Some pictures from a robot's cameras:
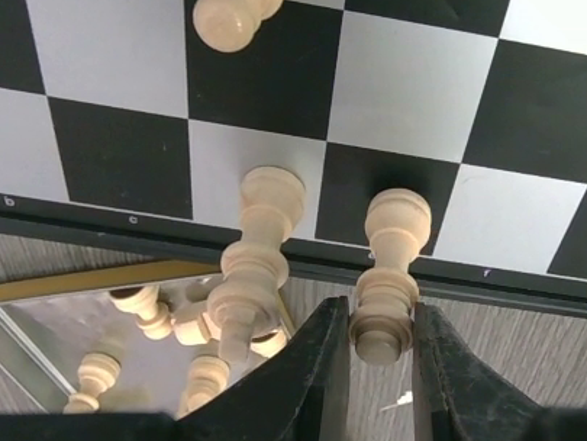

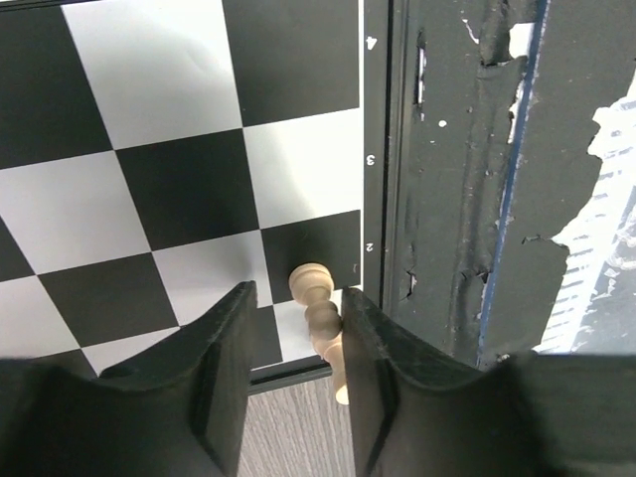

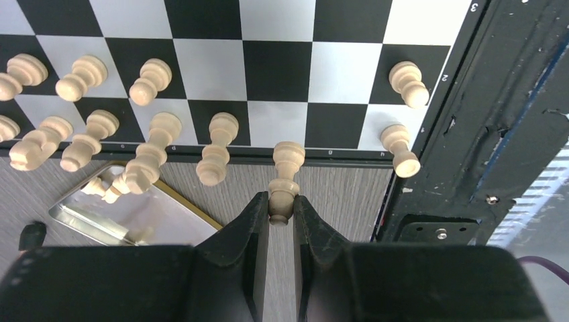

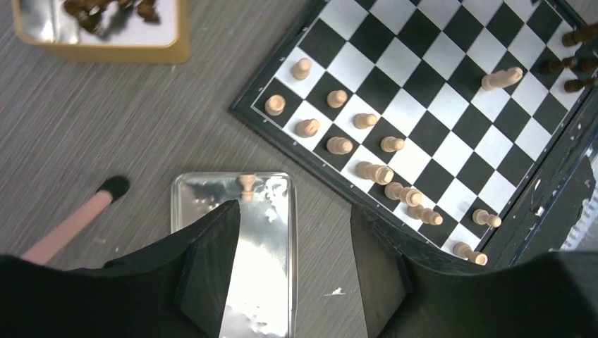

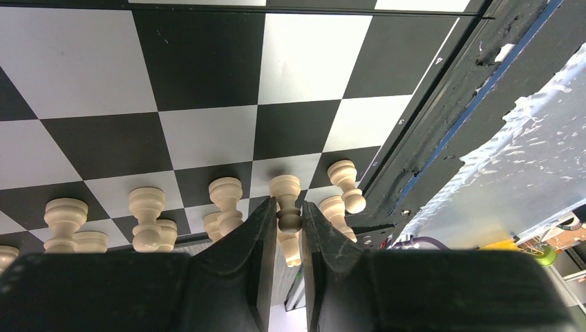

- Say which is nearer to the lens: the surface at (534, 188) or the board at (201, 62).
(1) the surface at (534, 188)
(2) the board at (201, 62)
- (2) the board at (201, 62)
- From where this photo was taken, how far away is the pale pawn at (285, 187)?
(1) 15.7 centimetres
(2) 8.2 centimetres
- (1) 15.7 centimetres
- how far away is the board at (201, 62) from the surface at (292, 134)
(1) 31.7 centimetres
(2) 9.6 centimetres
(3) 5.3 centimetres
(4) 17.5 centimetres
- (3) 5.3 centimetres
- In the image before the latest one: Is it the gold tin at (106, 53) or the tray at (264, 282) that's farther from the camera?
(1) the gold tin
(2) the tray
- (2) the tray
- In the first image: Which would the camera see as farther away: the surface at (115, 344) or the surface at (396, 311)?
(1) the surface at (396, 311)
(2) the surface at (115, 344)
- (2) the surface at (115, 344)
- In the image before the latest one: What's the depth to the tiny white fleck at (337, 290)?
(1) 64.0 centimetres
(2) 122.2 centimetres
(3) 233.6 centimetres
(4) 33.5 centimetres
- (4) 33.5 centimetres
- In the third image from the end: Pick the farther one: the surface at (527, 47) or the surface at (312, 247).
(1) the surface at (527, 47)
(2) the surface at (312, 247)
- (1) the surface at (527, 47)
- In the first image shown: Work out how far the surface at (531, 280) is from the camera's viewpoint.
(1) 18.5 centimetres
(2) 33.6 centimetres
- (1) 18.5 centimetres
